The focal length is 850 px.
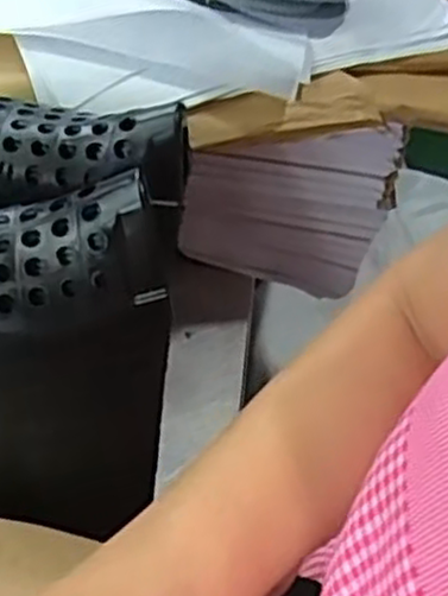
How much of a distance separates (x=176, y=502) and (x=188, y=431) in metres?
0.354

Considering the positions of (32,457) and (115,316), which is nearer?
(115,316)

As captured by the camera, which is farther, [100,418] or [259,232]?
[259,232]

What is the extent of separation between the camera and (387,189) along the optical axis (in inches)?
27.43

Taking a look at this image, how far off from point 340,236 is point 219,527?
447 mm

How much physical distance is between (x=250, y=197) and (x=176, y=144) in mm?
206

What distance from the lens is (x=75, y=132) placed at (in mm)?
499

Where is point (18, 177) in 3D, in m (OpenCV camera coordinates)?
(-0.121, -0.071, 0.489)

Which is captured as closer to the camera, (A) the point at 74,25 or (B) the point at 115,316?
(B) the point at 115,316

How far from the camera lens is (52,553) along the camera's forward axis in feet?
1.531

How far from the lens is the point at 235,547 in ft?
1.006

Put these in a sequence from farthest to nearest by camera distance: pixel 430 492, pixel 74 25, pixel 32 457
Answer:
pixel 74 25 → pixel 32 457 → pixel 430 492

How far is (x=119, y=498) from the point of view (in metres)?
0.549

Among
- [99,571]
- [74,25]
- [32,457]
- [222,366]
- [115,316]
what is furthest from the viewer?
[222,366]

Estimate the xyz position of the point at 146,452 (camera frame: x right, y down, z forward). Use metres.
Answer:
(-0.048, 0.096, 0.540)

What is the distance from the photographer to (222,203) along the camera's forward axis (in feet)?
2.319

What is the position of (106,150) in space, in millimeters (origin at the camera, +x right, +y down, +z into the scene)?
(-69, -87, 493)

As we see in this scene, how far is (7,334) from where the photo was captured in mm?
435

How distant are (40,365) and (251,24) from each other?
1.048ft

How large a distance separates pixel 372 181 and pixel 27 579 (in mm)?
400

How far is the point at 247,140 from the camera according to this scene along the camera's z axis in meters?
0.613

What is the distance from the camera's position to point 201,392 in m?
0.688

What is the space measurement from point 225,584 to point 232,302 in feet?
1.681
